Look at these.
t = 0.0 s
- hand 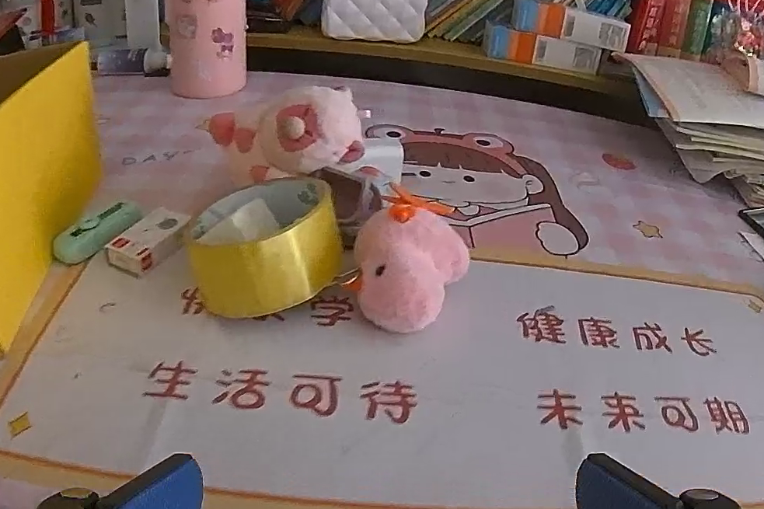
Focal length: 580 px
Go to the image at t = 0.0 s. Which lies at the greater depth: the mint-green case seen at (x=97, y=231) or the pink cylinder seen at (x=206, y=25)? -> pink cylinder
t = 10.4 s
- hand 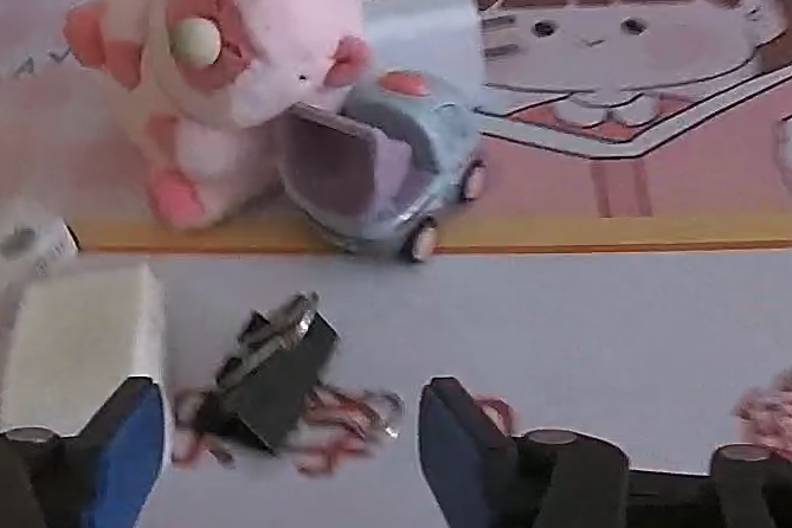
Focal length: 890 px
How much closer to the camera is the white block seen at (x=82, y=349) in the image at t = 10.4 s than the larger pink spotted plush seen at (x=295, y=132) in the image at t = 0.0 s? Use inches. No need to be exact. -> 4
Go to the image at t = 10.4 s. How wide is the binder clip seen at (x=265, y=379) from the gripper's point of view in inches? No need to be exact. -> 1
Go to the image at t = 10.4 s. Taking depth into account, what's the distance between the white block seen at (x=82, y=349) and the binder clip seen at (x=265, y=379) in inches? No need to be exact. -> 2
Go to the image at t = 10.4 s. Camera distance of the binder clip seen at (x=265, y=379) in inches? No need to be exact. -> 9
